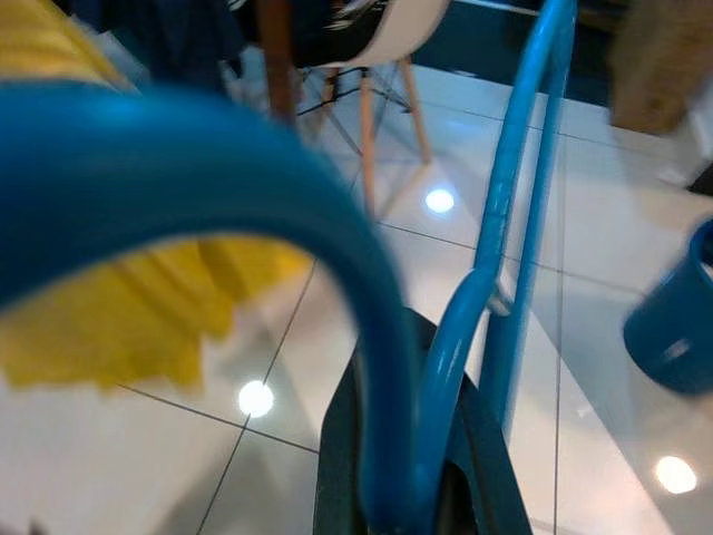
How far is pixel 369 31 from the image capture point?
0.80 m

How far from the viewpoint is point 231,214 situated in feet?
0.16

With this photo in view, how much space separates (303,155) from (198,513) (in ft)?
3.00

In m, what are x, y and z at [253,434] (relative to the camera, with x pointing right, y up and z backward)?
(-0.200, -0.336, -0.880)

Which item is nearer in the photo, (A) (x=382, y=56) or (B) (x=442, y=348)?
(B) (x=442, y=348)

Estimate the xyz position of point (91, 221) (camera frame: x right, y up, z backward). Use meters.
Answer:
(-0.026, 0.004, -0.044)

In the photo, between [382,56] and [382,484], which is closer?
[382,484]

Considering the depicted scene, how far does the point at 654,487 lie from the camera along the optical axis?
852 millimetres

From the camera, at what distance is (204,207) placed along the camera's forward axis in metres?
0.05

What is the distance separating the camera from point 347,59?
83.8 cm

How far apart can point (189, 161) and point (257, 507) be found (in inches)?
35.50

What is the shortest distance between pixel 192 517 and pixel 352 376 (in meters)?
0.88

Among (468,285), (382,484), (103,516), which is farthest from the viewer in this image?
(103,516)

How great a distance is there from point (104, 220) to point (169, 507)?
931 mm

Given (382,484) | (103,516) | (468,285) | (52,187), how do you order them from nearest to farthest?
(52,187) < (382,484) < (468,285) < (103,516)

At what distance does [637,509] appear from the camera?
82.9 centimetres

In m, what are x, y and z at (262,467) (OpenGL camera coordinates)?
(-0.176, -0.386, -0.846)

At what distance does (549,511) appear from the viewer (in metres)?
0.82

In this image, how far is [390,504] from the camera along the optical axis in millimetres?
63

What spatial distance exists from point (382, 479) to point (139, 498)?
0.93 m

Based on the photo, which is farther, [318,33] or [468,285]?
[318,33]

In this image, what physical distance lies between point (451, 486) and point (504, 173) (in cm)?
7.7

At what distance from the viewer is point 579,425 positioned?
0.92 meters
